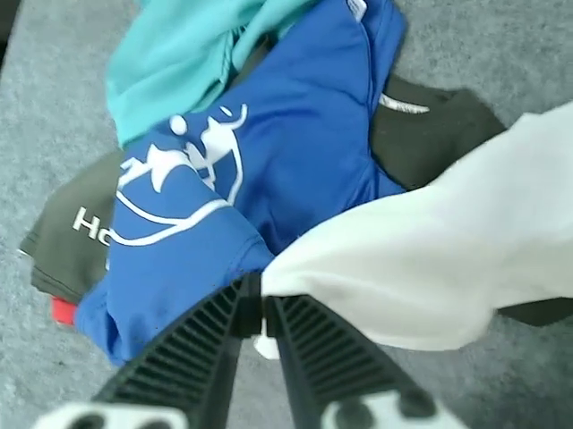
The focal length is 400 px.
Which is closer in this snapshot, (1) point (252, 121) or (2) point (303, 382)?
(2) point (303, 382)

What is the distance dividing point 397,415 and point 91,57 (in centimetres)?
42.3

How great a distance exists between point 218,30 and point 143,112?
85 millimetres

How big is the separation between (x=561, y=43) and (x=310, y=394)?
31.1cm

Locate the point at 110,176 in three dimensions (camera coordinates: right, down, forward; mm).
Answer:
(-124, -28, 288)

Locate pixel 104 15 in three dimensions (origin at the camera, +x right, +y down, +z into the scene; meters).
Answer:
(-0.176, -0.195, 0.395)

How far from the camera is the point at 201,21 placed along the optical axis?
12.28 inches

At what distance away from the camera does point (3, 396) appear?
0.351m

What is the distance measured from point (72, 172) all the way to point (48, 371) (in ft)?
0.571

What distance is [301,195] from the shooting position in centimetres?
26.6

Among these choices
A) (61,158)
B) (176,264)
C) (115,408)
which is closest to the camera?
(115,408)

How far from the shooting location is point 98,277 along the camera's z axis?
0.307 metres

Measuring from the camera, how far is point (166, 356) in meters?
0.092

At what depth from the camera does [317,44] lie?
11.10 inches

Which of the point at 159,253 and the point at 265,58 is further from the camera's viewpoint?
the point at 265,58

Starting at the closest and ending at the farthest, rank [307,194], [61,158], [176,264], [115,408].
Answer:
[115,408]
[176,264]
[307,194]
[61,158]

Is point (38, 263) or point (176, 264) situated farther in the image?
point (38, 263)

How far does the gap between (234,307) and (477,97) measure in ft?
0.827

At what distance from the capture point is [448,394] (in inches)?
10.25

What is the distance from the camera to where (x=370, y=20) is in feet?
0.970

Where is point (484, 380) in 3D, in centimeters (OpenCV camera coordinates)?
(12.7, 10.5, 25.7)

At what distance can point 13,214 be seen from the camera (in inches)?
15.17

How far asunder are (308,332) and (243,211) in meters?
0.163
